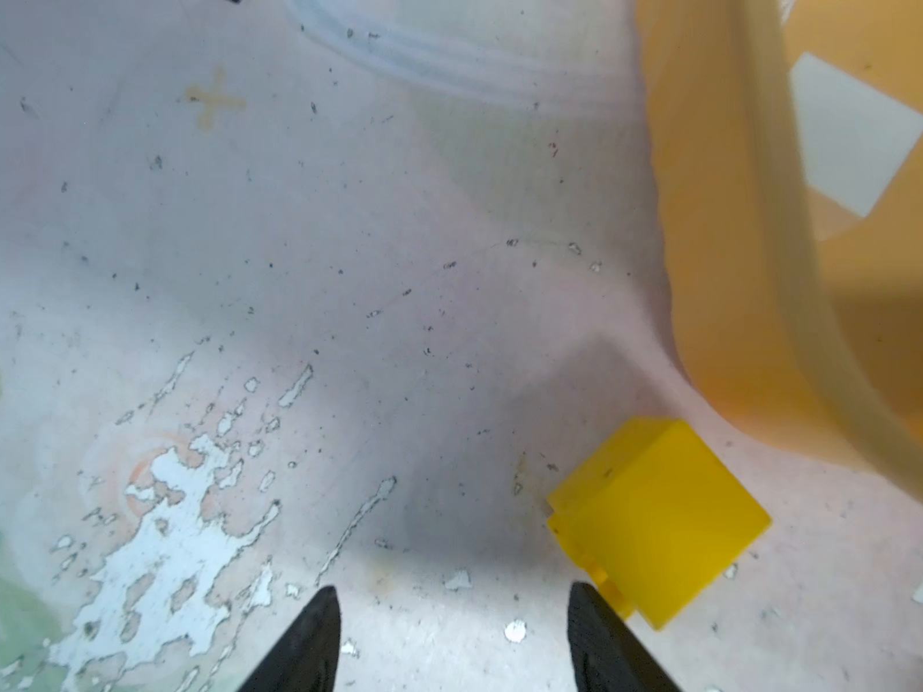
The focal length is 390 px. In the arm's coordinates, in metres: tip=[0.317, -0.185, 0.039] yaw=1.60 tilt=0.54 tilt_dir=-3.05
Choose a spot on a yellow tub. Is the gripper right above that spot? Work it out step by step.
Yellow tub: at (845, 284)
Going straight down, the gripper lands at: (453, 549)
Error right in the image ≈ 0.123 m
Error up in the image ≈ 0.078 m
Image right, in the arm's axes = (cos(yaw), sin(yaw)) = (cos(1.60), sin(1.60)) = (-0.029, 1.000)
Image up, in the arm's axes = (-sin(yaw), cos(yaw)) = (-1.000, -0.029)
Move = error right * image right + error up * image up = 0.123 * (-0.029, 1.000) + 0.078 * (-1.000, -0.029) = (-0.082, 0.121) m
Target = tip + move = (0.317, -0.185) + (-0.082, 0.121) = (0.235, -0.064) m
Length of the move = sqrt((-0.082)^2 + 0.121^2) = 0.146 m
Lined up (within 0.02 m)? 0.146 >= 0.02, so no
